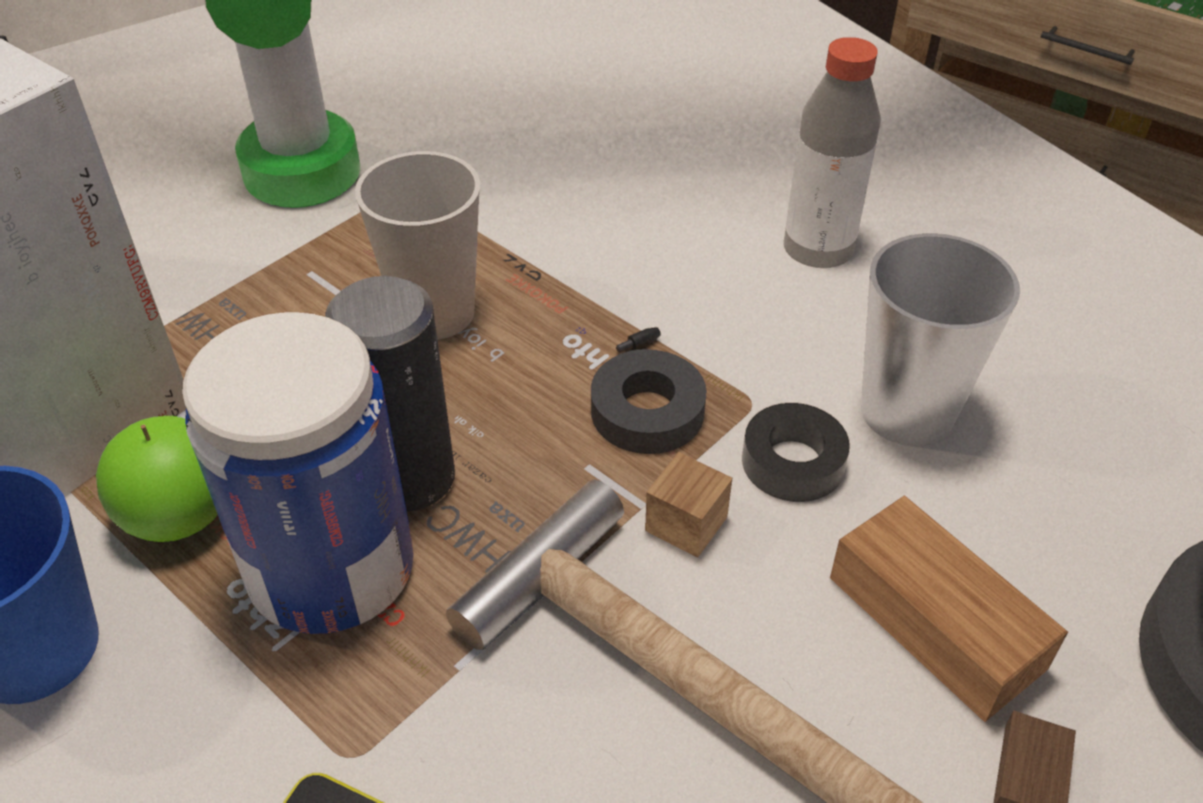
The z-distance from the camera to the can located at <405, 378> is 0.576 metres.
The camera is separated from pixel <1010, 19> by 1.843 metres.
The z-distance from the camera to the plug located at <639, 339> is 0.738 metres.
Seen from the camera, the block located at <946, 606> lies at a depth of 0.567 metres.
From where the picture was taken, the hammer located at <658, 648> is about 0.565 metres away.
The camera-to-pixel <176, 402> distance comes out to 0.697 metres.
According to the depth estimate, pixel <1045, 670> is 0.581 metres from the camera.
